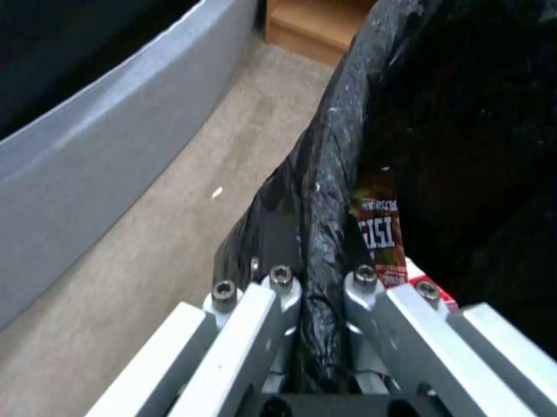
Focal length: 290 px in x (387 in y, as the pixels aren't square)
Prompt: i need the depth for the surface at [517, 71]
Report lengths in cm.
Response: 16.6 centimetres

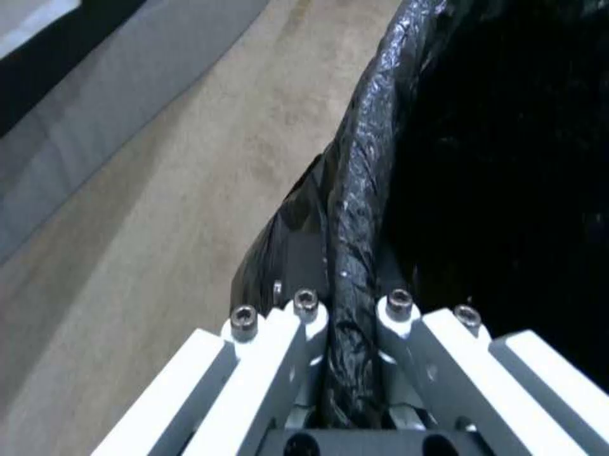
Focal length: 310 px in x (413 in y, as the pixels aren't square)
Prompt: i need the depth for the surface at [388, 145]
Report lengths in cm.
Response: 11.2 centimetres

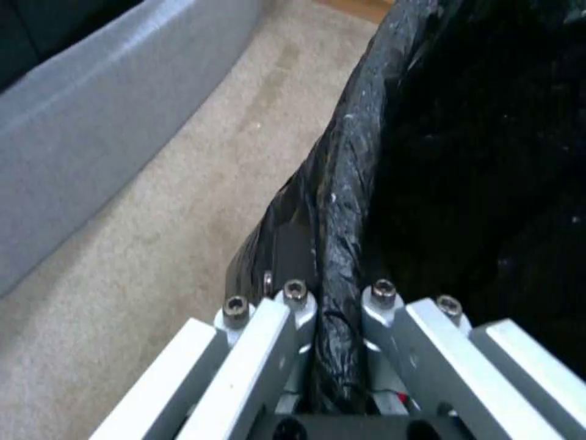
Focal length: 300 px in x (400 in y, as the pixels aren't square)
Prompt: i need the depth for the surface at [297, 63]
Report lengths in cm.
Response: 73.9 centimetres

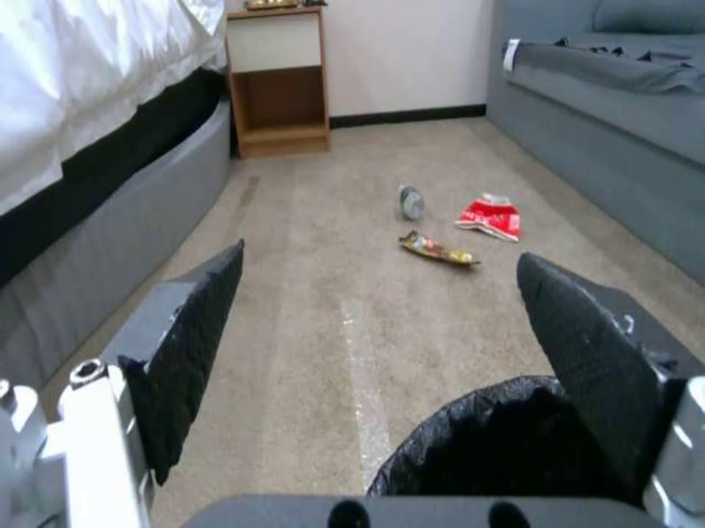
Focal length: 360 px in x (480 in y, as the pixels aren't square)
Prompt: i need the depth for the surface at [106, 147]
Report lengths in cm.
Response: 75.4 centimetres

